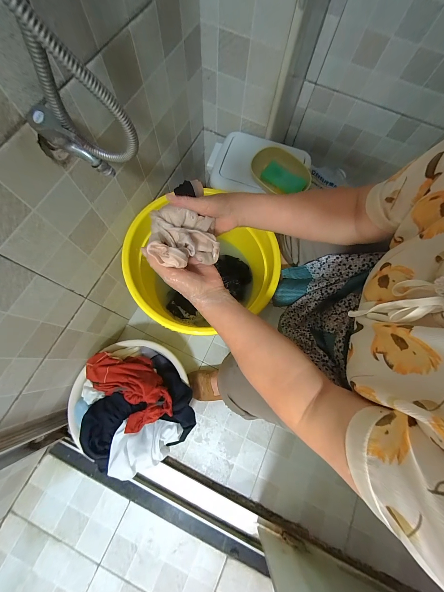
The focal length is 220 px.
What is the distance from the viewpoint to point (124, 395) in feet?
1.879

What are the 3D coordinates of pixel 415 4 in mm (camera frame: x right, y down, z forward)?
(492, -740, 563)

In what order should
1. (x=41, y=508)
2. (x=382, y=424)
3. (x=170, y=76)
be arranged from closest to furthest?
(x=382, y=424)
(x=170, y=76)
(x=41, y=508)

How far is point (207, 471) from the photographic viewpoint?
0.676 metres

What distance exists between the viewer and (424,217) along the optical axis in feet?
0.875

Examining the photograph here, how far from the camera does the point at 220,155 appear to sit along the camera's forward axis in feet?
1.922

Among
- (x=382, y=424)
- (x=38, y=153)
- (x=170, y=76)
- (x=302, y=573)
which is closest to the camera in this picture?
(x=382, y=424)

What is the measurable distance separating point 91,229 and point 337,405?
500 millimetres

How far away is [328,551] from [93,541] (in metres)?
0.647

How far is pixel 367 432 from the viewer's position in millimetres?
192

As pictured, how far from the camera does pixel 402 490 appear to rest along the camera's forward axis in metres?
0.156

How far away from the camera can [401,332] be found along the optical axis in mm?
223

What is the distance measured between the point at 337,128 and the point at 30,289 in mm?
1126

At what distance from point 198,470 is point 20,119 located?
0.859 meters

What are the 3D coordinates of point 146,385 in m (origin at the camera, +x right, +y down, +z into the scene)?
(-0.190, 0.225, 0.560)

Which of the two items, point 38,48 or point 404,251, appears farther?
point 404,251

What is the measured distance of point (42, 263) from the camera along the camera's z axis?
0.372m

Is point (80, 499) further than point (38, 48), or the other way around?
point (80, 499)

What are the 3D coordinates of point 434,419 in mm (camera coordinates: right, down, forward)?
(146, 85, 153)

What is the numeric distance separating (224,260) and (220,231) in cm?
28.5

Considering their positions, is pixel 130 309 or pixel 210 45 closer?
pixel 210 45

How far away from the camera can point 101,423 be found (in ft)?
1.744

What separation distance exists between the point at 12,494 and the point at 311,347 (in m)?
0.880
